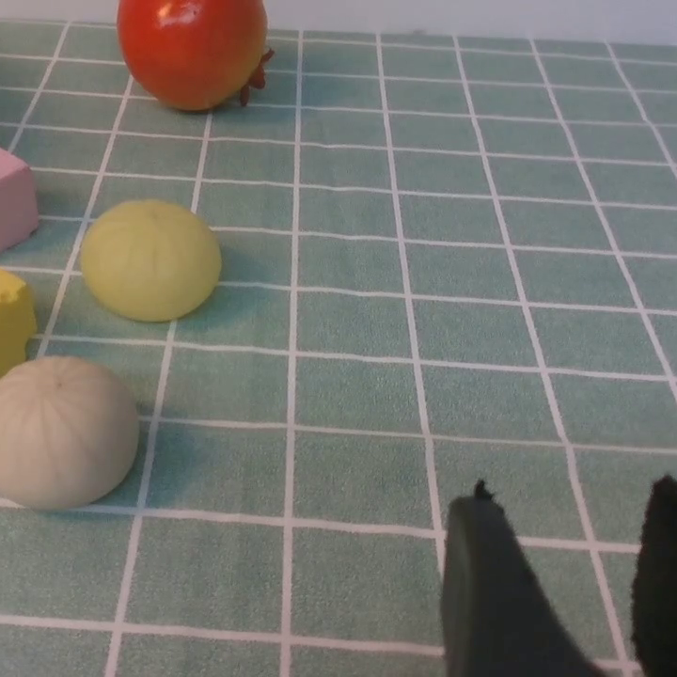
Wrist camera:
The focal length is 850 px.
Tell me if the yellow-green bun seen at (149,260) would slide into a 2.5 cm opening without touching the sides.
no

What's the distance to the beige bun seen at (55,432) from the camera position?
about 25.7 cm

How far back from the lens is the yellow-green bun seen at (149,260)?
about 32.5 cm

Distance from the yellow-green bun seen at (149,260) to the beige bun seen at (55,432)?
about 9.3 cm

